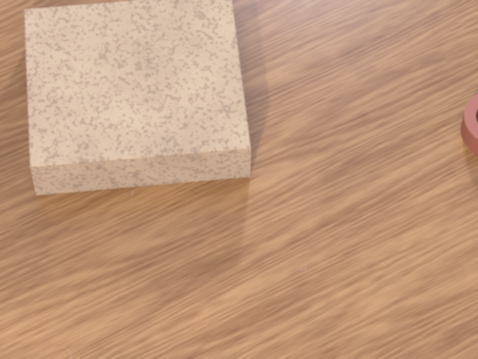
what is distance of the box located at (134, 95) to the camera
Roughly 1072 mm.
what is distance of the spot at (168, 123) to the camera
Roughly 1060 mm.
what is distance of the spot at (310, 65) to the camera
Roughly 1136 mm.
